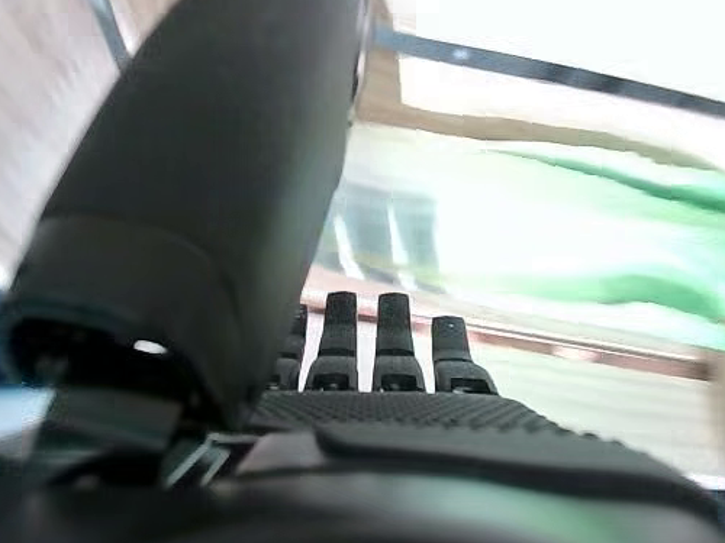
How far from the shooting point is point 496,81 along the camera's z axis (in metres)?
0.187

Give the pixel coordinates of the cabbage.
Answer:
[612,245]

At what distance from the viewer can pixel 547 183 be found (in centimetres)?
18.6

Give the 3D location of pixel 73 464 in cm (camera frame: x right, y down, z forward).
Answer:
(-3.2, 2.2, 4.9)

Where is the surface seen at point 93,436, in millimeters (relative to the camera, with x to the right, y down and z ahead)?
(-31, 19, 49)

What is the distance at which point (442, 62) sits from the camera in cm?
18.3

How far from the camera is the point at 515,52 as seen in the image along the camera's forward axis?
0.180 meters

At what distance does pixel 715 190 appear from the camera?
0.197 metres

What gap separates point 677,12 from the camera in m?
0.164

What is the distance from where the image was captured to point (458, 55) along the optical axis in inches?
7.12

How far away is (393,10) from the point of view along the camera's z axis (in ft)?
0.558
